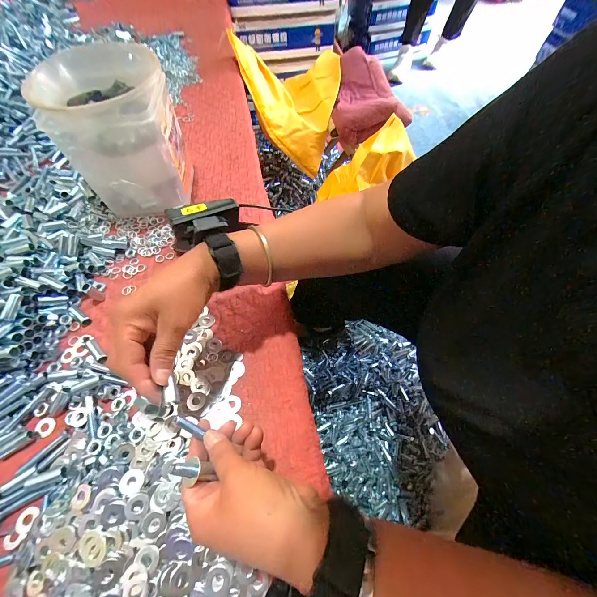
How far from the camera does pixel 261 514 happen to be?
184 mm

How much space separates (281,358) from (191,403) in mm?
122

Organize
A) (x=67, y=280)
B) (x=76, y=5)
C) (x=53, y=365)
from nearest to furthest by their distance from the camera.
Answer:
(x=53, y=365)
(x=67, y=280)
(x=76, y=5)

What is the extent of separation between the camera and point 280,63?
115.3 centimetres

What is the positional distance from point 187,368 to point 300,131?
0.760 metres

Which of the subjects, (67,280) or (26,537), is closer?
(26,537)

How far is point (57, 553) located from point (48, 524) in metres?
0.032

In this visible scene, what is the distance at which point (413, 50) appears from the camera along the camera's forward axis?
1624 mm

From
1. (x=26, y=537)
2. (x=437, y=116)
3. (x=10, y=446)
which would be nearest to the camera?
(x=26, y=537)

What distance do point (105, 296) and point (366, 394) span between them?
59.2cm

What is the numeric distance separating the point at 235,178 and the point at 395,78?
1646mm

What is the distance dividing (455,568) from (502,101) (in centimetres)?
34.2

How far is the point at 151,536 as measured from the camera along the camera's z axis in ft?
0.874

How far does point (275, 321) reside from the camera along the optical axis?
1.315 feet

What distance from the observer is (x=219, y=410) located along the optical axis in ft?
1.109

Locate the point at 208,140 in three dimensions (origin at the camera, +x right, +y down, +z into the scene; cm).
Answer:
(-19.2, -33.7, 59.6)

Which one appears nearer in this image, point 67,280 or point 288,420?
point 288,420

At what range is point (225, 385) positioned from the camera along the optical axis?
0.353 metres

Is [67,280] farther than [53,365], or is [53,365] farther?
[67,280]

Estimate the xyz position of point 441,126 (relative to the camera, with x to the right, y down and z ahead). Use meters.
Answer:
(0.753, -0.906, 1.468)

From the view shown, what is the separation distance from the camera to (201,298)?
260mm

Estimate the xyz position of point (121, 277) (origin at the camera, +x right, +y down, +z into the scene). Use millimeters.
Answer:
(-276, -33, 434)

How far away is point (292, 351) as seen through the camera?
0.381 m
